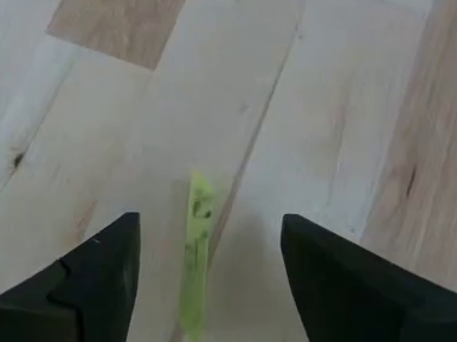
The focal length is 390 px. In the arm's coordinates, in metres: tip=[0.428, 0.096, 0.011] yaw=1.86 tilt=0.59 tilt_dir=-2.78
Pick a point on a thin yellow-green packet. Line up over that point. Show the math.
Thin yellow-green packet: at (200, 215)
Going straight down, the gripper lands at: (210, 233)
Offset right in the picture ≈ -0.004 m
Offset up in the picture ≈ 0.005 m
Picture right, in the arm's axes = (cos(yaw), sin(yaw)) = (cos(1.86), sin(1.86)) = (-0.285, 0.958)
Picture up, in the arm's axes = (-sin(yaw), cos(yaw)) = (-0.958, -0.285)
Move = offset right × picture right + offset up × picture up = -0.004 × (-0.285, 0.958) + 0.005 × (-0.958, -0.285) = (-0.004, -0.005) m
New position = tip + move = (0.428, 0.096) + (-0.004, -0.005) = (0.424, 0.091) m
Distance to move = √((-0.004)² + (-0.005)²) = 0.006 m
Lined up before the move (within 0.02 m)? 0.006 < 0.02, so yes
